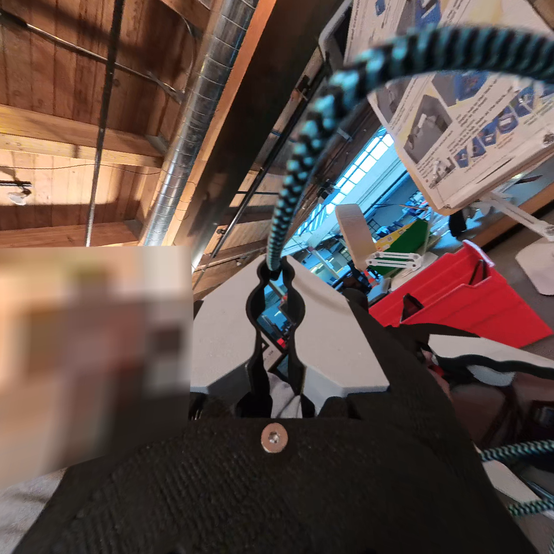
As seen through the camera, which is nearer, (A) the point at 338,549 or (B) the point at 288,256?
(A) the point at 338,549

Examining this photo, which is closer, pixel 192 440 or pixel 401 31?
pixel 192 440

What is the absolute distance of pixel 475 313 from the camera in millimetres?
287

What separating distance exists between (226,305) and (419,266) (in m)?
0.806

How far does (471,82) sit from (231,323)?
0.495 metres

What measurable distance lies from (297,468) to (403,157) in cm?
65.8

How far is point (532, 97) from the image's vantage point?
0.284m

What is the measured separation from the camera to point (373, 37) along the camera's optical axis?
1.519 feet

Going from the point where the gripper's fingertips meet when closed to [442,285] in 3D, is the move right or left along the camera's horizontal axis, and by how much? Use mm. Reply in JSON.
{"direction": "right", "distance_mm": 334}

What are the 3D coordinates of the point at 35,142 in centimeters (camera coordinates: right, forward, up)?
(-175.2, 168.3, 97.3)

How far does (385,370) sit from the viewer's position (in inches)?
2.69

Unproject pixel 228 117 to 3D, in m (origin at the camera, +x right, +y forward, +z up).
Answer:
(-0.487, 2.358, 1.615)

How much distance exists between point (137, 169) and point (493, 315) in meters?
3.380

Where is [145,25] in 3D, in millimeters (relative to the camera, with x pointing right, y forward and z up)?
(-1065, 1884, 2036)

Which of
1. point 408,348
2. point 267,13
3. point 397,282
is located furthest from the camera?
point 267,13

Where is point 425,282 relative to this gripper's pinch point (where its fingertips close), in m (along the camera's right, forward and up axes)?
(0.309, 0.330, -0.025)

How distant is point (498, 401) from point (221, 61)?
2.346 meters

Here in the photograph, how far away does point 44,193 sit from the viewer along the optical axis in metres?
2.280

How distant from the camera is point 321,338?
0.079 m

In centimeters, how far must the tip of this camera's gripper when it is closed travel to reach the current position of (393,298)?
45.7

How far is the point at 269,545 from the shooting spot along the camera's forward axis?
0.122 ft

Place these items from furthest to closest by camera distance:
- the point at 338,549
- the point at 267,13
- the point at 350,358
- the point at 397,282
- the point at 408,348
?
the point at 267,13 → the point at 397,282 → the point at 408,348 → the point at 350,358 → the point at 338,549

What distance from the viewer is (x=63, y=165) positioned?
2.212m

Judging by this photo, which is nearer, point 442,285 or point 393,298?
point 442,285

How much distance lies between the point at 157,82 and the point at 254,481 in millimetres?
2970

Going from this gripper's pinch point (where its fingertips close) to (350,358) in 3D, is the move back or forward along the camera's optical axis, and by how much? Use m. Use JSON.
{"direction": "back", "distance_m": 0.082}

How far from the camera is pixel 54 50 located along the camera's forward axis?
167.2 centimetres
